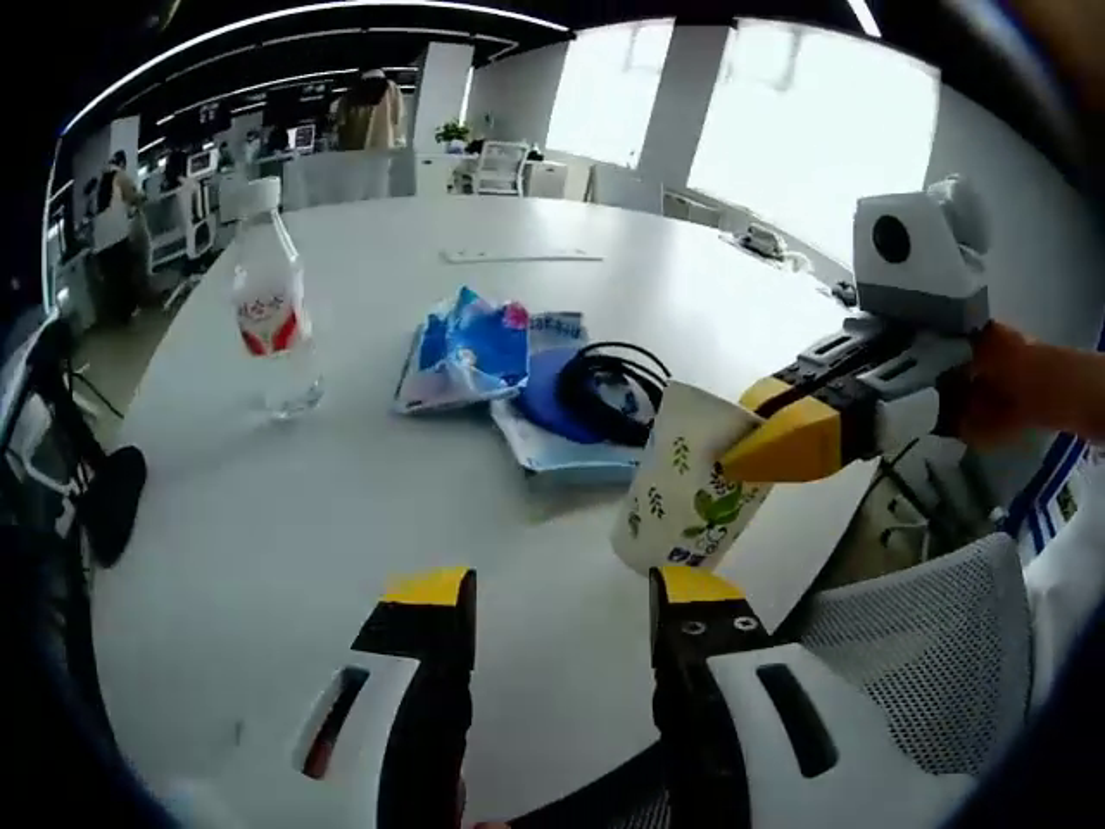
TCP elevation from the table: 7.1 centimeters
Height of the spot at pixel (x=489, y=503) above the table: 0.0 centimeters
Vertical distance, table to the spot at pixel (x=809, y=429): 13.3 centimeters
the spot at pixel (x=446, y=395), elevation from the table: 2.2 centimeters
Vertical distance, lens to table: 18.9 centimeters
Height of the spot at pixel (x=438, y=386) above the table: 2.6 centimeters
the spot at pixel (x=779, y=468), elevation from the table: 11.7 centimeters
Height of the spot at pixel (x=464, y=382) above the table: 3.4 centimeters
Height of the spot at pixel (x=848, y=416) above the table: 14.3 centimeters
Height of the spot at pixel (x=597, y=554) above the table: 0.0 centimeters
